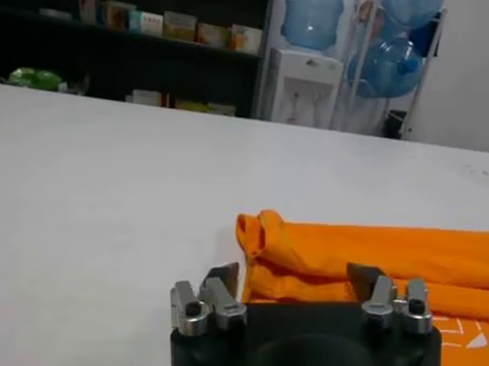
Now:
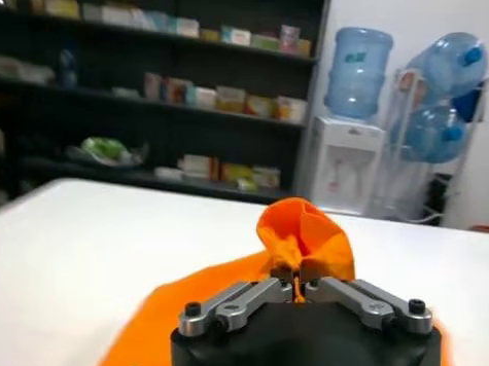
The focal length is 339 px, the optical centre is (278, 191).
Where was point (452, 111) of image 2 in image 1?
[409, 44]
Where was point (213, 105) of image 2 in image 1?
[160, 31]
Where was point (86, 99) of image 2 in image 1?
[9, 21]
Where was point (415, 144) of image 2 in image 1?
[372, 79]
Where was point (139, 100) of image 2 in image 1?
[72, 22]
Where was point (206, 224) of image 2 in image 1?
[152, 127]
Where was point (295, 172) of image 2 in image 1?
[252, 108]
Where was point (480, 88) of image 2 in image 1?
[437, 20]
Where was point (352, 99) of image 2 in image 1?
[310, 27]
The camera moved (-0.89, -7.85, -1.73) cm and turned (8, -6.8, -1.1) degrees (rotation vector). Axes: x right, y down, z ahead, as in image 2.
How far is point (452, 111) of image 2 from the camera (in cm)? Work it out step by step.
Same point in image 1: (409, 44)
Lens distortion: small
With the camera's turn undone = (409, 44) rotated by (-8, 6.8, 1.1) degrees = (452, 94)
Disparity in y = 94 - 111 = -17 px
Pixels from centre = 94 - 191 = -97 px
Depth = (focal length * move down - pixels from centre * move ahead) / disparity = (339 * (-7.85) - (-97) * (-1.73)) / (-17) = (-2661.15 - 167.81) / (-17) = -2828.96 / (-17) = 166.4 cm
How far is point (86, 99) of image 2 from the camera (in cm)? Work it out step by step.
Same point in image 1: (9, 21)
Lens distortion: small
With the camera's turn undone = (9, 21) rotated by (-8, 6.8, 1.1) degrees = (84, 83)
Disparity in y = 83 - 99 = -16 px
Pixels from centre = 83 - 191 = -108 px
Depth = (focal length * move down - pixels from centre * move ahead) / disparity = (339 * (-7.85) - (-108) * (-1.73)) / (-16) = (-2661.15 - 186.84) / (-16) = -2847.99 / (-16) = 178.0 cm
